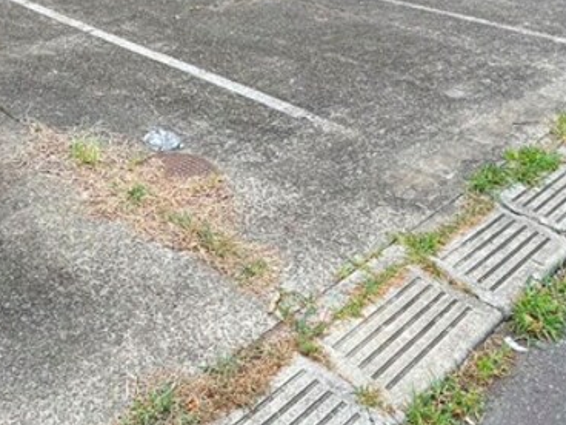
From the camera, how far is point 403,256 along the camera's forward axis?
2579 millimetres

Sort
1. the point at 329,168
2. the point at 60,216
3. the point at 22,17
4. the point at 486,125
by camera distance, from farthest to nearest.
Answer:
the point at 22,17 → the point at 486,125 → the point at 329,168 → the point at 60,216

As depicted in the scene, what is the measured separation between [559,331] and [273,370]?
1036 millimetres

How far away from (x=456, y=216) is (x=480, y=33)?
118 inches

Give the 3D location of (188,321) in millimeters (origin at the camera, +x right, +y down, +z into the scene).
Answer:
(-325, 354, 2158)

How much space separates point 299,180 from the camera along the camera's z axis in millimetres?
2999

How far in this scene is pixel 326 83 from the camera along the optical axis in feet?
13.4

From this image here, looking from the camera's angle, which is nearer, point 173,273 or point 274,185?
point 173,273

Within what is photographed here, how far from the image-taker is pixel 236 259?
2449mm

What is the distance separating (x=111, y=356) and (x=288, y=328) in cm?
58

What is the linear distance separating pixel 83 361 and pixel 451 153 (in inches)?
86.3

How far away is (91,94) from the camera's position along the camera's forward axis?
3.67 metres

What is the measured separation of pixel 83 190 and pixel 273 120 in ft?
3.97

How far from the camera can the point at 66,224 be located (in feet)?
8.38

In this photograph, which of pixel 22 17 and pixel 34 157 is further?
pixel 22 17

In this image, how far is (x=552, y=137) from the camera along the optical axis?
364 cm

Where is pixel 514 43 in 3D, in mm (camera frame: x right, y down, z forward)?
(1820, -1358, 5096)

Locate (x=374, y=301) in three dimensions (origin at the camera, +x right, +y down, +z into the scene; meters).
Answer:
(0.31, 0.30, 2.34)

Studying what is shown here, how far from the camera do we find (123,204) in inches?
106

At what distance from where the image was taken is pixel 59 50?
4.29 m

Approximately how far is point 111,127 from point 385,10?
341 centimetres

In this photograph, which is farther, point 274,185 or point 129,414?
point 274,185

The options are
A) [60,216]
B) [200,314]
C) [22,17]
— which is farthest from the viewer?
[22,17]
